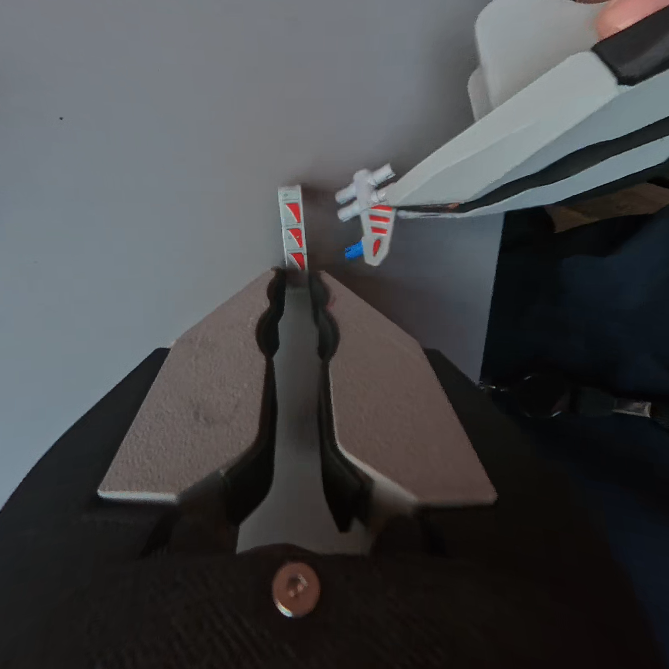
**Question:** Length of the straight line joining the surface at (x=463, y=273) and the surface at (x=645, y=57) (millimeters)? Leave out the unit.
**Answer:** 95

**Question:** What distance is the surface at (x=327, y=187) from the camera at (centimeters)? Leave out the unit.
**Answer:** 16.2

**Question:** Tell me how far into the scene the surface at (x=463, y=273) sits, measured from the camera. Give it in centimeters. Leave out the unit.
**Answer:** 18.4

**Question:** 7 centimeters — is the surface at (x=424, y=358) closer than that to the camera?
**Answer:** nope

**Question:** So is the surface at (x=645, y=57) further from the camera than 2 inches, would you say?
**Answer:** yep

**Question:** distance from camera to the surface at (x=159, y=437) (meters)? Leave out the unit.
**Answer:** 0.072

